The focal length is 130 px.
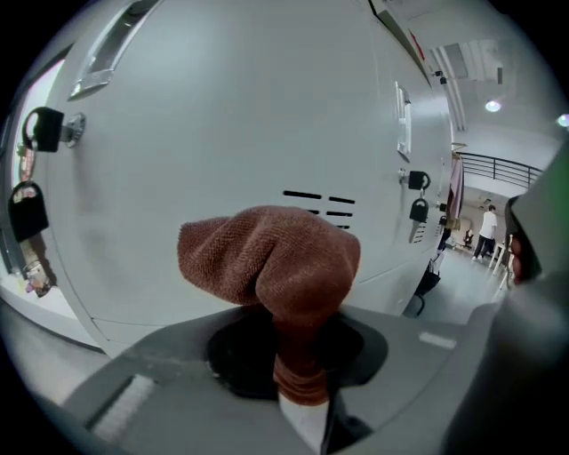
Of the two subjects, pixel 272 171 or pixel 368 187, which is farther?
pixel 368 187

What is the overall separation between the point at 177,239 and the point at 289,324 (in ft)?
0.268

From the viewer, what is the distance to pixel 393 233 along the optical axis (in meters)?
0.159

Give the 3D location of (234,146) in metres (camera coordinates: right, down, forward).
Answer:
(-0.029, -0.045, 0.062)

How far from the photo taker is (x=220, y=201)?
6.9 cm

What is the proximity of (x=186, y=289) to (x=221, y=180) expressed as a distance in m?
0.075

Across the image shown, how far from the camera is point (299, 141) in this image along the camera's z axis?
2.95 inches

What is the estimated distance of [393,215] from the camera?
146 mm

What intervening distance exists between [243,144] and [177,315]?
0.421 ft

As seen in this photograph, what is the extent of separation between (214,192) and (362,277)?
185mm

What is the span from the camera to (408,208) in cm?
16.3

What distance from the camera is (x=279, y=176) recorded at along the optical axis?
0.254 feet

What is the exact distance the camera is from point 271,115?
0.208ft

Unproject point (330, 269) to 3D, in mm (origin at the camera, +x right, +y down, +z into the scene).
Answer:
(24, 23, 74)

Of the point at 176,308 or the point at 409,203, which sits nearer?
the point at 176,308

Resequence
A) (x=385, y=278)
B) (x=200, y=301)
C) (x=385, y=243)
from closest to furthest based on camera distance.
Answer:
(x=200, y=301), (x=385, y=243), (x=385, y=278)

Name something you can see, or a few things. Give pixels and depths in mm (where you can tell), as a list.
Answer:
- reddish-brown cloth (271, 253)
- grey locker door (221, 115): 54 mm

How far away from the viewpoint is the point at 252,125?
0.062m
